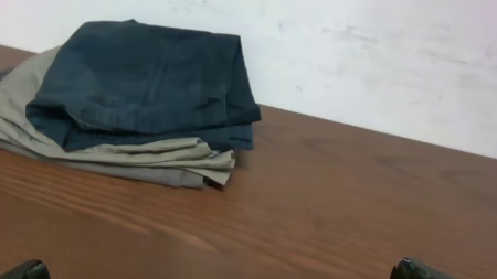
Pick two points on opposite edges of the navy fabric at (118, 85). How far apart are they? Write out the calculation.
Real size ≈ 24.4 cm
Edge pixels: (41, 85), (249, 85)
Size in pixels = 249 - 41 = 208 px
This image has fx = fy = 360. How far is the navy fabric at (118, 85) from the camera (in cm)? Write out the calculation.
Depth = focal length · real size / size in pixels = 360 · 24.4 / 208 = 42.2 cm
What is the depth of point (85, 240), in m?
0.305
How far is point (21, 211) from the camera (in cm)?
32.1
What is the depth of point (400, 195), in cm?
44.5
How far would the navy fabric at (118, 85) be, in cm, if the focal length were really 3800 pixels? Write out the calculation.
Depth = focal length · real size / size in pixels = 3800 · 24.4 / 208 = 445.8 cm
